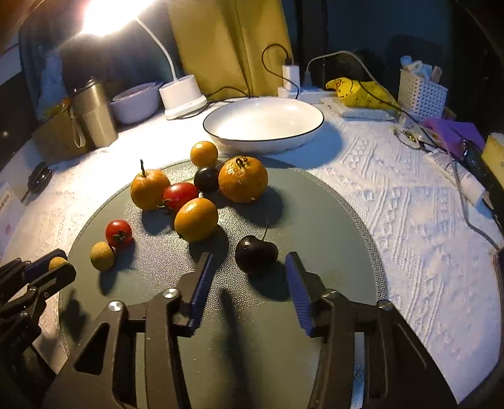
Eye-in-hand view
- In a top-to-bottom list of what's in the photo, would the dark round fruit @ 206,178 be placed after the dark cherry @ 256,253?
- No.
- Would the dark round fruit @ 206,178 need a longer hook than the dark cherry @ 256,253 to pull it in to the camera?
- Yes.
